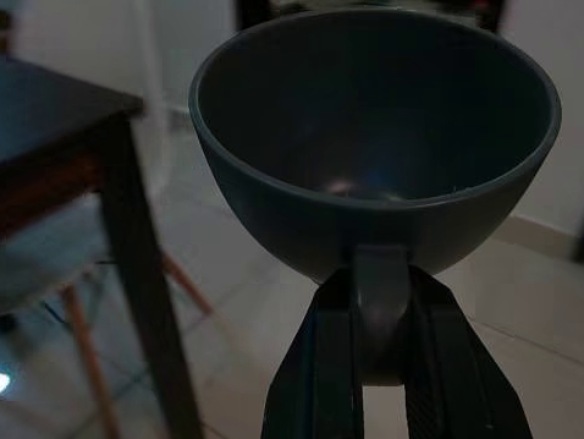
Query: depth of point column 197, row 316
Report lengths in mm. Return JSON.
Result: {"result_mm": 1200}
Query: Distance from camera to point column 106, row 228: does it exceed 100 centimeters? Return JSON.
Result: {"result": false}
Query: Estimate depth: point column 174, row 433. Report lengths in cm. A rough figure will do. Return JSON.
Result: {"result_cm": 81}
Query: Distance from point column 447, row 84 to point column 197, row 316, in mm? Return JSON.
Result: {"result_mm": 1117}
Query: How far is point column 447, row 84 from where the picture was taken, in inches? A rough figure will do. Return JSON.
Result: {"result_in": 6}
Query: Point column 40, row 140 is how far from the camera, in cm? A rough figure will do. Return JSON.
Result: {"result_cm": 46}
